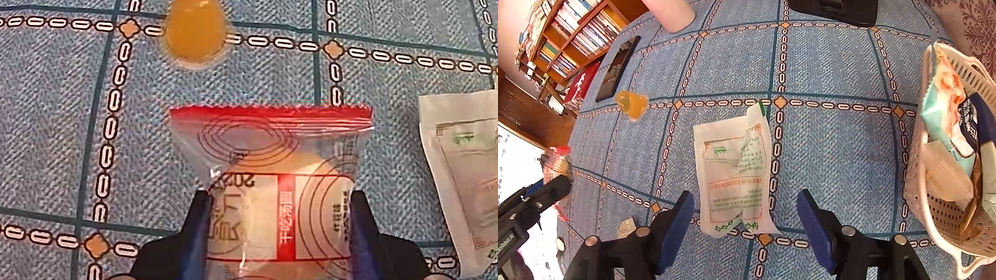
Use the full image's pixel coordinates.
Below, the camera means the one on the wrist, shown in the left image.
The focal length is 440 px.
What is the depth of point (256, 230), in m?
0.105
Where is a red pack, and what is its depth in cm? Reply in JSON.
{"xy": [274, 219], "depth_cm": 10.5}
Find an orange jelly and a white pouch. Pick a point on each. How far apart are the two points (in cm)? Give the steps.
Orange jelly: pixel (195, 23), depth ≈ 22.8 cm
White pouch: pixel (485, 172), depth ≈ 23.5 cm
Gap across the image ≈ 18.5 cm
Depth gap = 23.5 − 22.8 = 0.7 cm
Total distance = √(gap across the image² + depth gap²) = √(18.5² + 0.7²) = 18.5 cm
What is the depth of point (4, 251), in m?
0.187
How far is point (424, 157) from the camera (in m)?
0.247
